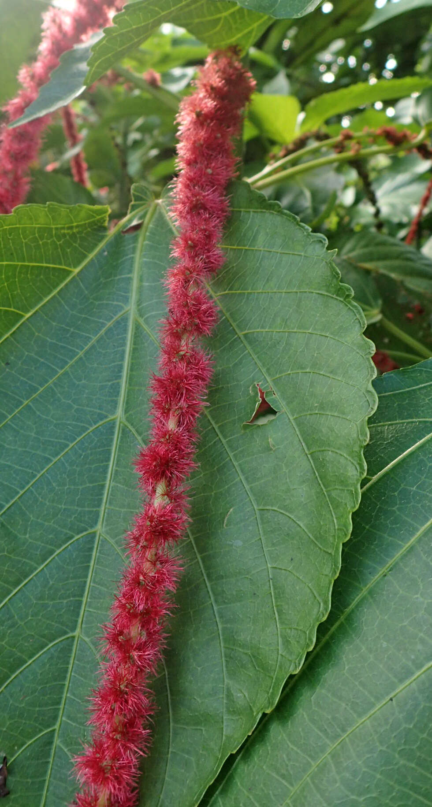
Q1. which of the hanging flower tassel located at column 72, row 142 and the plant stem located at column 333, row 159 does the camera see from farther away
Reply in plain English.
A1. Looks like the hanging flower tassel.

